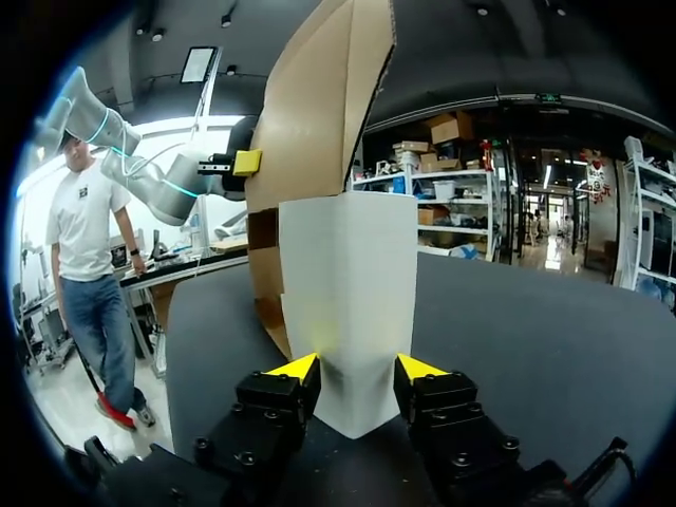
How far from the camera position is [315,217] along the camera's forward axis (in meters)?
0.09

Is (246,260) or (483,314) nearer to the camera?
(483,314)

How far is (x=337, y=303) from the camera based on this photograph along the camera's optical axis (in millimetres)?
87

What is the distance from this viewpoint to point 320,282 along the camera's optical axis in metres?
0.09

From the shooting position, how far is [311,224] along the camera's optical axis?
89mm

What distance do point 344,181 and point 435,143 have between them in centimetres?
299.8

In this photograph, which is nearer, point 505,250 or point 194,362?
point 194,362

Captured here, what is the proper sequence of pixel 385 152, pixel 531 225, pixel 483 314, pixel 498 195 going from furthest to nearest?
pixel 531 225 → pixel 385 152 → pixel 498 195 → pixel 483 314

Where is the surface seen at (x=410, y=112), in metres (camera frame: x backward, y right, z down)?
(-2.797, 0.893, -2.504)

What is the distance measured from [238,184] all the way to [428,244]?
296.8cm

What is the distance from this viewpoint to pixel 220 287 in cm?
44.5

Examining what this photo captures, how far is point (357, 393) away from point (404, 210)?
8.9 centimetres

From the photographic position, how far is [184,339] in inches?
8.86

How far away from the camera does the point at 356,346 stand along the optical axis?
0.09 metres

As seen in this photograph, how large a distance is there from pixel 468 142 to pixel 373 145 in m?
2.02

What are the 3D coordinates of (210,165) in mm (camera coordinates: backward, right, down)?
(-210, -176, -129)

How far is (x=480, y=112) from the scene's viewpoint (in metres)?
2.27

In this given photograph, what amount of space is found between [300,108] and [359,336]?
139mm

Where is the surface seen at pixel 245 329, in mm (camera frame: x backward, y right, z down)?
(-264, -144, 78)

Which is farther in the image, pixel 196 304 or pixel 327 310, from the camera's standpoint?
pixel 196 304

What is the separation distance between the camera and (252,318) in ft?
0.97

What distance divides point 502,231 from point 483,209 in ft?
1.23

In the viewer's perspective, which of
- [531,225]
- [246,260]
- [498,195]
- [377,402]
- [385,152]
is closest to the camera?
[377,402]
